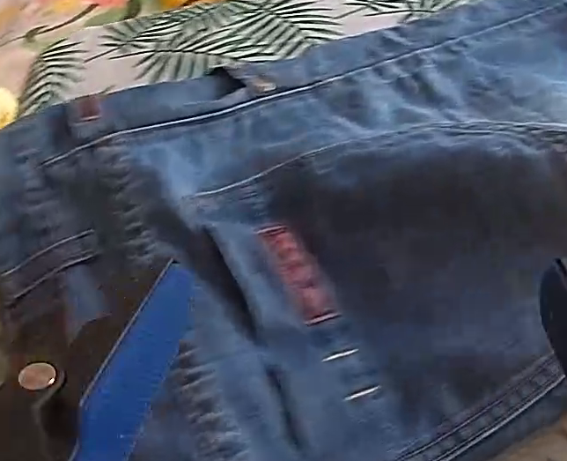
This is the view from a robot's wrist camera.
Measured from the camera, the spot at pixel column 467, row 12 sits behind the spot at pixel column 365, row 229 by 5 inches.
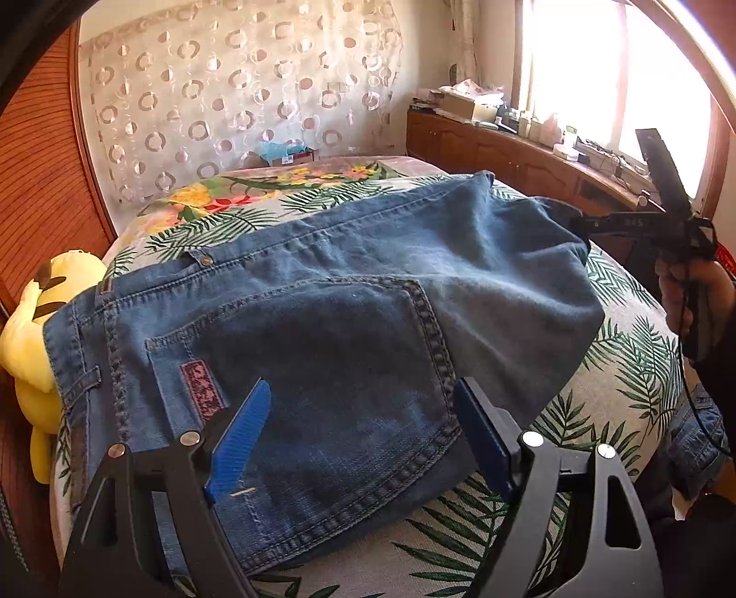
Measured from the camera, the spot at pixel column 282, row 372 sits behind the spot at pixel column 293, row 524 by 2 inches.
